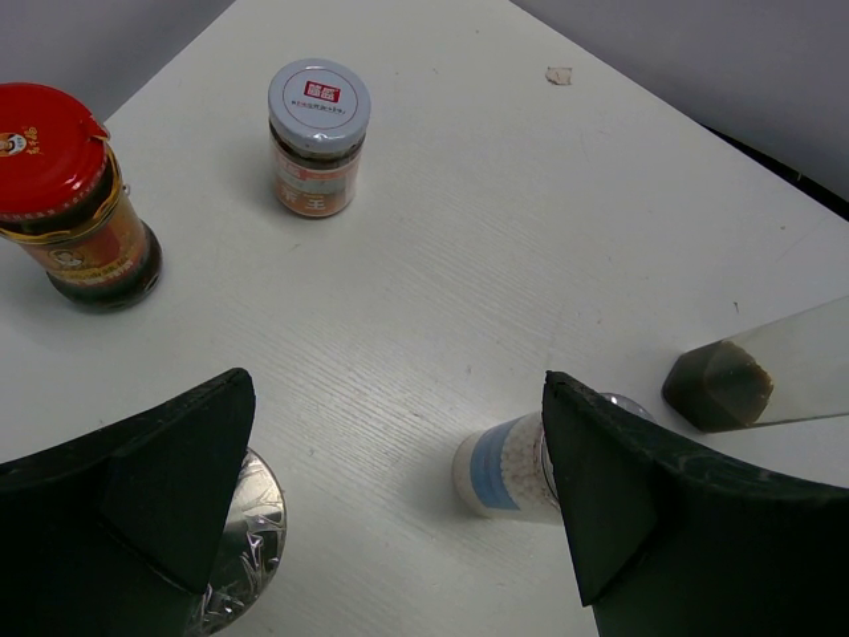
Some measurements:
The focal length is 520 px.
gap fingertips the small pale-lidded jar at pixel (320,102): 22.3 centimeters
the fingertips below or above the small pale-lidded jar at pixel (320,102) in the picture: Below
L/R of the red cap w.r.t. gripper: Left
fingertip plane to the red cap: 12.2 centimeters
